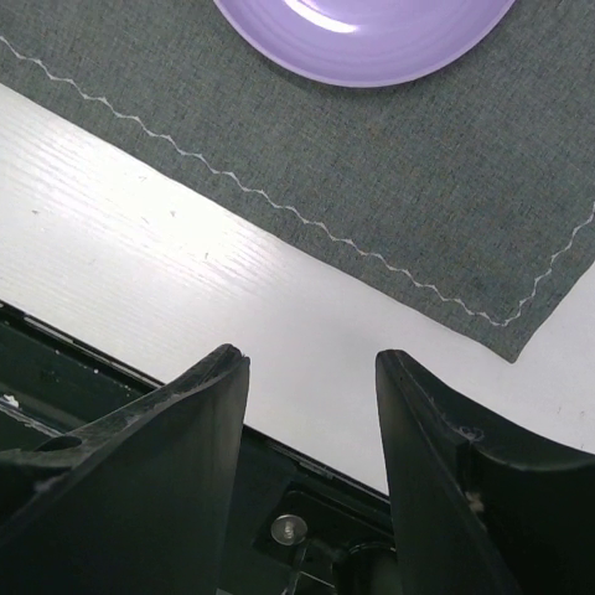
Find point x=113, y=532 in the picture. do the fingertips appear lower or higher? Higher.
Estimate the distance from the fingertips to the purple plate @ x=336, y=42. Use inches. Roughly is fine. 9 in.
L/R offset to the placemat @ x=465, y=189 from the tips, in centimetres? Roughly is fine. Right by 10 cm.
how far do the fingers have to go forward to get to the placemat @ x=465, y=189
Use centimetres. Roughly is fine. 18 cm.
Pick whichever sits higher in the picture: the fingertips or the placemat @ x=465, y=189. The placemat @ x=465, y=189.
